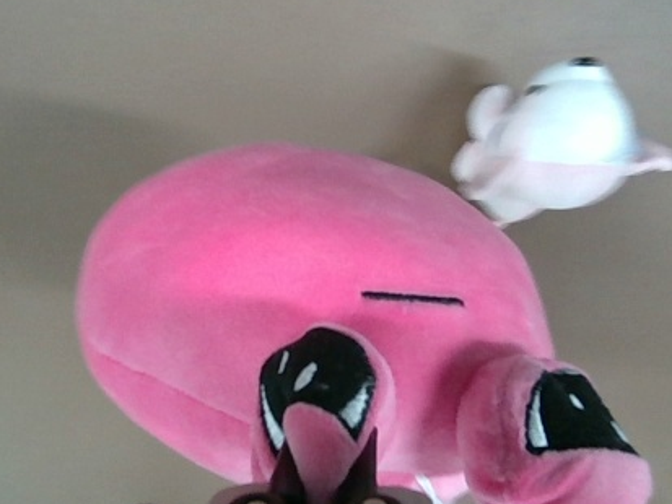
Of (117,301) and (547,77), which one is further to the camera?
(547,77)

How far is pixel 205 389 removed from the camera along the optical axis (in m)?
0.20

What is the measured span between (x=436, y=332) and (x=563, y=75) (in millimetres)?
319

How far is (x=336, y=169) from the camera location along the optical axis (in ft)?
0.76

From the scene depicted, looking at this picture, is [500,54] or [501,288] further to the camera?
[500,54]

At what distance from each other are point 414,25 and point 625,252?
1.076ft

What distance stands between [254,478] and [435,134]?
0.46 meters

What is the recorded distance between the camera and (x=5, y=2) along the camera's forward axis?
1.636 feet

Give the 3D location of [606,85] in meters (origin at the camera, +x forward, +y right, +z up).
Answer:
(0.439, 0.193, 0.119)

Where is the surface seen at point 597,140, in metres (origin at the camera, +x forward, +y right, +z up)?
(0.436, 0.186, 0.079)

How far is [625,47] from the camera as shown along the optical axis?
57.3 cm

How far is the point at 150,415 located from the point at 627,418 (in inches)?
26.51

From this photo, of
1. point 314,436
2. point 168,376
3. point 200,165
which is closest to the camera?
point 314,436

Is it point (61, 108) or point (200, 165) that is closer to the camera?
point (200, 165)

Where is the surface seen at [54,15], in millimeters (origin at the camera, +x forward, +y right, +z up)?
(506, -222, 188)

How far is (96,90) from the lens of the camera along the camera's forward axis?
0.53 metres

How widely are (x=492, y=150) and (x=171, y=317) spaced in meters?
0.35

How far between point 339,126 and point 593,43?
9.77 inches

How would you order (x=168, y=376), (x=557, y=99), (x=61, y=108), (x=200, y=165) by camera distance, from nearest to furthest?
(x=168, y=376) < (x=200, y=165) < (x=557, y=99) < (x=61, y=108)

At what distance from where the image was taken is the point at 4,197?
55.2 centimetres

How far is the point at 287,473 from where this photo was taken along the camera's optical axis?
0.13m

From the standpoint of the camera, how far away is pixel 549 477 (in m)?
0.16

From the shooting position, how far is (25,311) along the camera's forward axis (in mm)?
591
